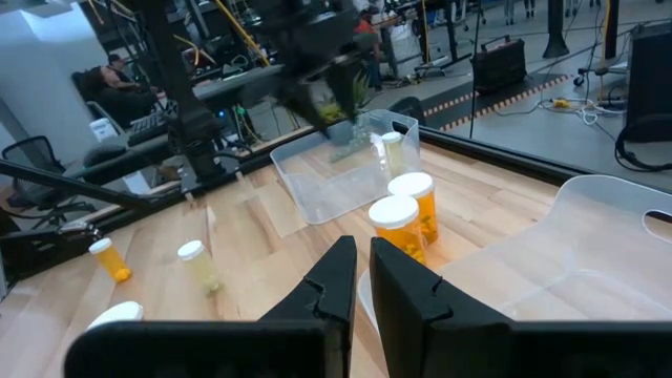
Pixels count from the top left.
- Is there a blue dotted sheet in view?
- No
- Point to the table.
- column 247, row 229
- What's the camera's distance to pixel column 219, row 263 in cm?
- 43.8 cm
